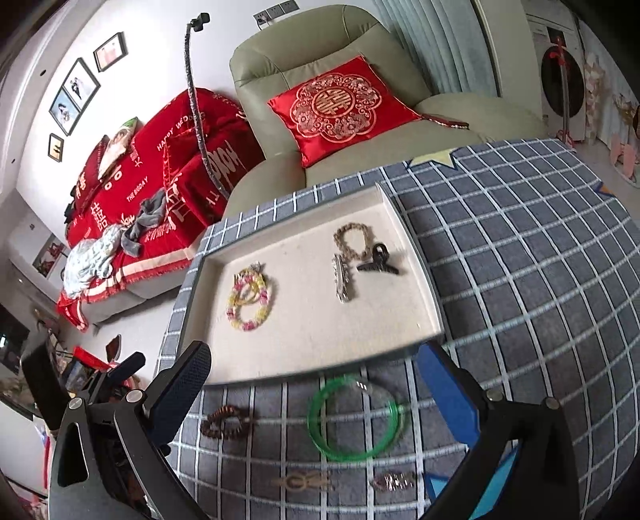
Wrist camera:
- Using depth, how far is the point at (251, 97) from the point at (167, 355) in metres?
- The estimated distance from the point at (167, 355) to the point at (251, 97) is 1.010 meters.
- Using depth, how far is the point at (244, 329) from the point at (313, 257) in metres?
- The estimated distance from the point at (313, 257) to the point at (244, 329) is 0.120 meters.
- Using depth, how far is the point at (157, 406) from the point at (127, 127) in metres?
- The estimated distance from the point at (127, 127) to the point at (157, 406) is 1.994 meters.
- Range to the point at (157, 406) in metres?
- Measured from the camera, the point at (157, 406) is 0.060 meters away.
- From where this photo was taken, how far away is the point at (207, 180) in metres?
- In this image, the depth of the point at (207, 180) is roughly 0.800 meters.
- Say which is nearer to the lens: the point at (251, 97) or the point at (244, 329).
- Of the point at (251, 97) and the point at (244, 329), the one in front from the camera's view is the point at (244, 329).
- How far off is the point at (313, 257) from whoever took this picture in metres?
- The point at (313, 257) appears at a camera distance of 0.302 meters.
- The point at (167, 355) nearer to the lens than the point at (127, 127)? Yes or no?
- yes
